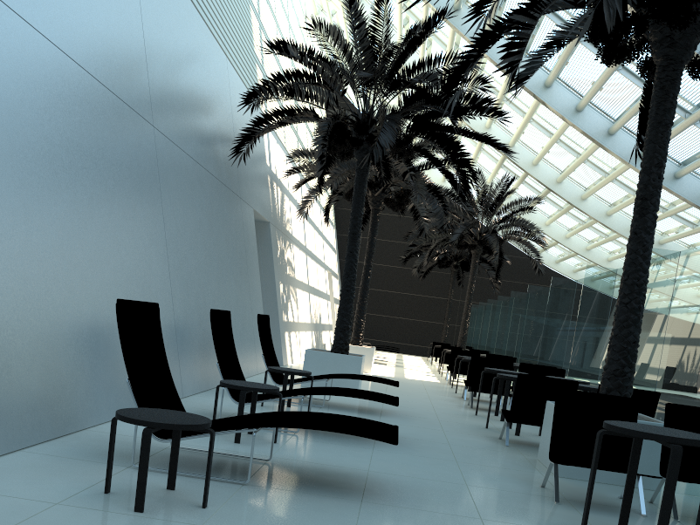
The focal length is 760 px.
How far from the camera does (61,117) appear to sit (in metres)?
6.86

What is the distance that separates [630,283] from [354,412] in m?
4.08

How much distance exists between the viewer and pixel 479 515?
506cm

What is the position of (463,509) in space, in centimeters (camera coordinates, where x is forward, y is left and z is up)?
(516, -81, -173)

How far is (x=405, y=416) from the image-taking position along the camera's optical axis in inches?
414

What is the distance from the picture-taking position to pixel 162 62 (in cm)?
1036

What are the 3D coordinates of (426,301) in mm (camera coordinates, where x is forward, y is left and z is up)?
(38076, -3780, -1941)

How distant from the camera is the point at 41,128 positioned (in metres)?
6.42

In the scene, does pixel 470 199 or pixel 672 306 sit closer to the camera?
pixel 672 306

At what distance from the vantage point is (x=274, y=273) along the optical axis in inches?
694

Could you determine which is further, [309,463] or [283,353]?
[283,353]

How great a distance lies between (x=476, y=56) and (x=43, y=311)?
5345 mm

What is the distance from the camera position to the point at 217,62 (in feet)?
45.7

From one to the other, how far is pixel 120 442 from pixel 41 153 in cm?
240

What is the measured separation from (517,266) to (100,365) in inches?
1290

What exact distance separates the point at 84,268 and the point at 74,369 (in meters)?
0.99

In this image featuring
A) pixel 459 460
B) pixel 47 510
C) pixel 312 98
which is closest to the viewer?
pixel 47 510

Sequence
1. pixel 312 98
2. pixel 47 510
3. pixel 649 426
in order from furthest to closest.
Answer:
1. pixel 312 98
2. pixel 649 426
3. pixel 47 510

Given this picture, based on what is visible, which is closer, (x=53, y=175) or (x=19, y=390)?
(x=19, y=390)

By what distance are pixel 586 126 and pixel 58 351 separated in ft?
53.0

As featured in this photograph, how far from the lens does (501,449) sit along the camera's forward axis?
27.7 ft

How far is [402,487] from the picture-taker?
563 cm

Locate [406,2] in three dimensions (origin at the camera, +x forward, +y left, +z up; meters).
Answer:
(23.26, -1.57, 7.17)
